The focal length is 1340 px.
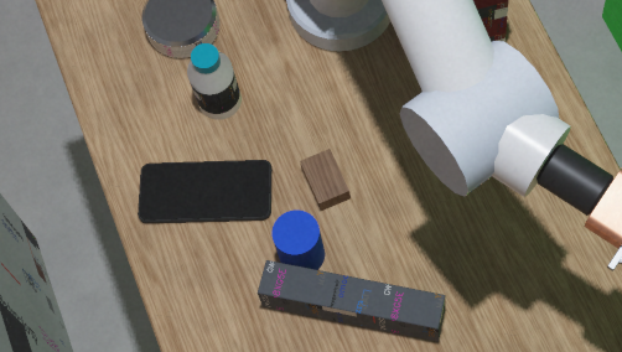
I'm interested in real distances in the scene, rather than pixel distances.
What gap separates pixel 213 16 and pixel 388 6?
1.422 ft

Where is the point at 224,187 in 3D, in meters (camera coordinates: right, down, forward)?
(-0.093, 0.013, 1.468)

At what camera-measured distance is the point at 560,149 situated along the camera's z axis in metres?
1.121

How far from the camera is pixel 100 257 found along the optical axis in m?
2.193

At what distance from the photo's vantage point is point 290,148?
1488mm

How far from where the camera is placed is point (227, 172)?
4.837ft

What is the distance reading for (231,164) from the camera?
147.8 cm

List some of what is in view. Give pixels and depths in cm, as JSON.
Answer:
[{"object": "phone", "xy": [205, 191], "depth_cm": 146.8}, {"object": "block", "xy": [325, 180], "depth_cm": 144.5}, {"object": "bottle", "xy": [213, 82], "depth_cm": 143.8}, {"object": "box", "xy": [352, 300], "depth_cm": 136.3}]

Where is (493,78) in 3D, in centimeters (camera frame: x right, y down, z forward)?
(15.3, -8.1, 111.5)

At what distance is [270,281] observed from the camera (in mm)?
1379

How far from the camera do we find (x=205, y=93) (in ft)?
4.765

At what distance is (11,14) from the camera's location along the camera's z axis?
2.392m
